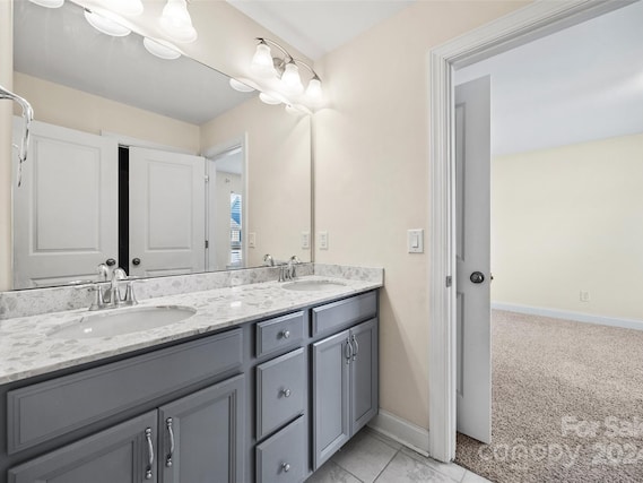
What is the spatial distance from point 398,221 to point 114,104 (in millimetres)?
1423

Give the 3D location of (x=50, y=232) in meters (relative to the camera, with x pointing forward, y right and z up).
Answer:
(1.08, -1.00, 0.03)

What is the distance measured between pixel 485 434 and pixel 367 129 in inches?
70.1

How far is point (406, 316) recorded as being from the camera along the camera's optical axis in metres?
1.60

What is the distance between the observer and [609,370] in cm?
248

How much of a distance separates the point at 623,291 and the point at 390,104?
4.00 meters

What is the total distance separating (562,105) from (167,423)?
3.74m

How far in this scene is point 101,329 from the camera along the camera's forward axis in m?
1.02

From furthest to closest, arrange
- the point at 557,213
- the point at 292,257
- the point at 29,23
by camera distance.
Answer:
the point at 557,213 → the point at 292,257 → the point at 29,23

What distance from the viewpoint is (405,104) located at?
5.24 ft

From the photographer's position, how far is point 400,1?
1.57 m

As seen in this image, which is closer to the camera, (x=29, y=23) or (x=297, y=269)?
(x=29, y=23)

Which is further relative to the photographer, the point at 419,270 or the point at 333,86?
the point at 333,86

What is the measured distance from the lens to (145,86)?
1.33m

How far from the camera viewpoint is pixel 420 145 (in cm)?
154

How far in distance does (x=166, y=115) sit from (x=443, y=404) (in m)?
1.92

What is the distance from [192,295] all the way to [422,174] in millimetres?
1278

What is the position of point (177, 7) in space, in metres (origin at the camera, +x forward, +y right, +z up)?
(1.29, -0.63, 1.03)

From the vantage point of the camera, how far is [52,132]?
1079 mm

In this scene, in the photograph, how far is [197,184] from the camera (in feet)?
4.92

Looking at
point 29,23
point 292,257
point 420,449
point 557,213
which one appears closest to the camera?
point 29,23

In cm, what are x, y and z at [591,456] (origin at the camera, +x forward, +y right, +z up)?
(148, 132, -105)

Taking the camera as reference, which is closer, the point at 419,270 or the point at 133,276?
the point at 133,276
